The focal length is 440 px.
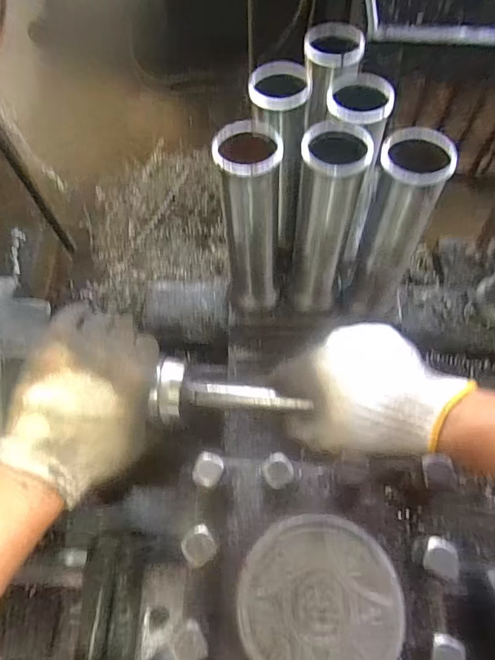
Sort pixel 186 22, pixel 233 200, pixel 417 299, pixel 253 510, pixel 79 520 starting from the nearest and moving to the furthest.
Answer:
pixel 253 510, pixel 233 200, pixel 79 520, pixel 417 299, pixel 186 22

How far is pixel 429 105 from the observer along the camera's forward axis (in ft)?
4.455

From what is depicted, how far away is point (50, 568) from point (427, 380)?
16.24 inches

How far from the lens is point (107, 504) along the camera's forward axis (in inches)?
18.88

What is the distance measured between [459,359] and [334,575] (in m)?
0.370

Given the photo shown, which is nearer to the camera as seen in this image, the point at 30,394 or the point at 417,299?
the point at 30,394

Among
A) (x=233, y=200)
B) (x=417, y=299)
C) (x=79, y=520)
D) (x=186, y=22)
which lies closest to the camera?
(x=233, y=200)

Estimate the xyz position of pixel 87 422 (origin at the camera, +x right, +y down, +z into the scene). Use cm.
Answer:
(-10.7, 6.2, 29.8)

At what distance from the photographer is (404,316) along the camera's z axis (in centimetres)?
53.0

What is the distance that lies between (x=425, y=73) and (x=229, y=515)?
1464 mm

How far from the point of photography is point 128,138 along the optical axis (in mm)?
1836

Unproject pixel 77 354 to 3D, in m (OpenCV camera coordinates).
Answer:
(-0.117, 0.017, 0.305)

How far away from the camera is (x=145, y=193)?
1184 millimetres

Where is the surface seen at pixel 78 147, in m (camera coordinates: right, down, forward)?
(-0.709, -0.765, 1.855)

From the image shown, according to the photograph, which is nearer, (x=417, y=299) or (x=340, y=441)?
(x=340, y=441)

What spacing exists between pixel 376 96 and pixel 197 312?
0.972 feet

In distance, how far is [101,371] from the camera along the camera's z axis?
0.304m

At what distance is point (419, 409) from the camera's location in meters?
0.272

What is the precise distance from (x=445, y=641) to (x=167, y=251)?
929 millimetres

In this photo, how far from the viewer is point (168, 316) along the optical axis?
1.776 feet

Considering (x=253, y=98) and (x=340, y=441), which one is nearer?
(x=340, y=441)

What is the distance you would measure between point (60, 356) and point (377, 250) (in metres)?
0.274

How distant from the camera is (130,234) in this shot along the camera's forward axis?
45.99 inches
